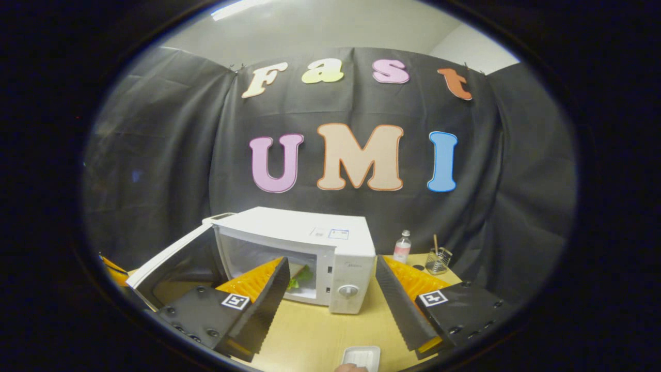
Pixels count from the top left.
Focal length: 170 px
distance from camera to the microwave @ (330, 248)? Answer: I'd say 324 mm.
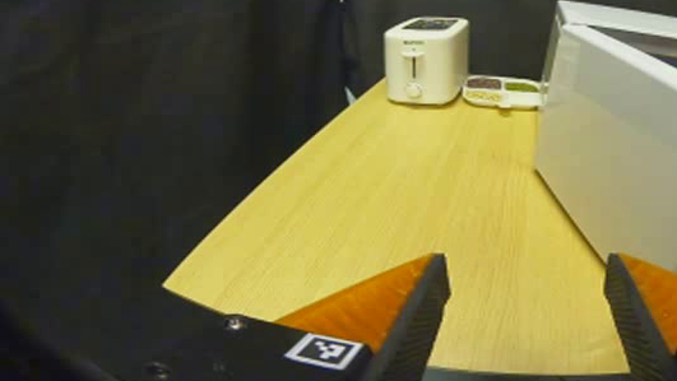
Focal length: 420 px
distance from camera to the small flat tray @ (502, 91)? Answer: I'd say 695 mm.
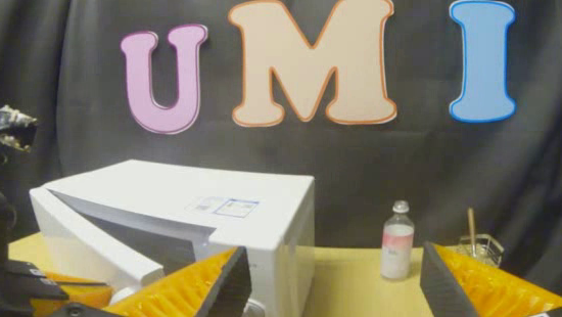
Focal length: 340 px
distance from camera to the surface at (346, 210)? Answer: I'd say 738 mm.
